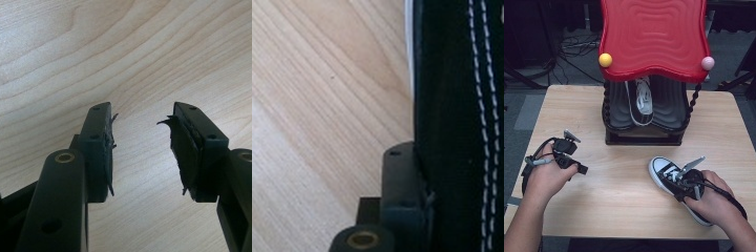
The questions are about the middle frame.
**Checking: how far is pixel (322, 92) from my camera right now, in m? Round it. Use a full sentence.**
From the lens, pixel (322, 92) is about 0.13 m away.

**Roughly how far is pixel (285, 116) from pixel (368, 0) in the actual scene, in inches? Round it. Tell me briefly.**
Straight-line distance, pixel (285, 116) to pixel (368, 0): 2 in.

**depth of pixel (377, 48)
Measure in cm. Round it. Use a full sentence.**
The camera sees pixel (377, 48) at a depth of 13 cm.

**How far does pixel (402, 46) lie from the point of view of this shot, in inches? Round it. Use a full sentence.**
Pixel (402, 46) appears at a camera distance of 5 in.

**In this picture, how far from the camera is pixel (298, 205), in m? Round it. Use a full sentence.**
Pixel (298, 205) appears at a camera distance of 0.13 m.

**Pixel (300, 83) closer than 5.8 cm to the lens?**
No

